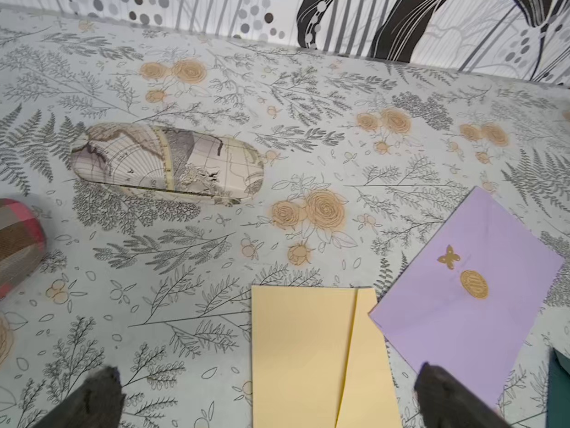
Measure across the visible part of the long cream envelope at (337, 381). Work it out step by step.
Actual size ≈ 10.8 cm
Edges: (253, 382), (392, 381)
Apparent size = √((392 - 253)² + (382 - 381)²) = 139 px
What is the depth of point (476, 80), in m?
0.476
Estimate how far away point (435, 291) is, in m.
0.283
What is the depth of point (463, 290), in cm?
28.9
